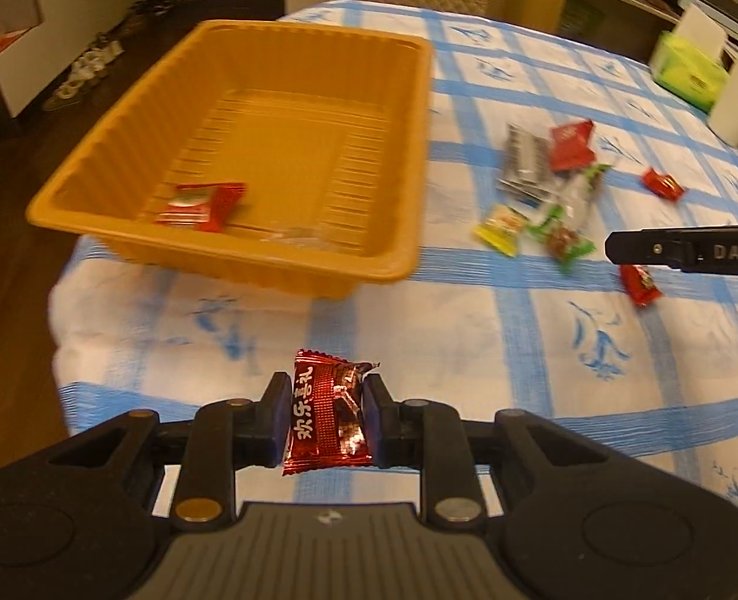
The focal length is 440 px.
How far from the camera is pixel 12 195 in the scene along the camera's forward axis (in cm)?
126.1

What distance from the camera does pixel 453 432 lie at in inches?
3.49

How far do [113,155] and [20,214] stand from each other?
1.469 m

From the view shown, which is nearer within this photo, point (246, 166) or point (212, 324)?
point (212, 324)

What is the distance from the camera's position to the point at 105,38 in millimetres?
1802

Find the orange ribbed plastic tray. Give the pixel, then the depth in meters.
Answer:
(417, 95), 0.280 meters

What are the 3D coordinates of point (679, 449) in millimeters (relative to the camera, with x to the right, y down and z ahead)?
(201, 98, 221)

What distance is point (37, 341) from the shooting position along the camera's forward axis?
3.187 feet

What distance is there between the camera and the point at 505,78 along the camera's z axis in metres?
0.451

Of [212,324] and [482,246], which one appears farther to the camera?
[482,246]

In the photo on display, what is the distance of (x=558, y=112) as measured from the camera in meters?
0.420

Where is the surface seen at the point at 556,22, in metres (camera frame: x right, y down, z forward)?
(0.491, -0.684, 0.885)

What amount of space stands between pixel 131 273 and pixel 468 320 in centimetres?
21.2

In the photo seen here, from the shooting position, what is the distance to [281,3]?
2364 millimetres

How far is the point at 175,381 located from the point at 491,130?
33.7 cm

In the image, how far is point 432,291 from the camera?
0.883 feet

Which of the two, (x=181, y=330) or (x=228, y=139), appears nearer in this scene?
(x=181, y=330)

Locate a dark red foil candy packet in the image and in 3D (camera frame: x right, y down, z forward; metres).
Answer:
(328, 416), at (-0.014, 0.040, 0.149)

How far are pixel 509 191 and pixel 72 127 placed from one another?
6.398ft
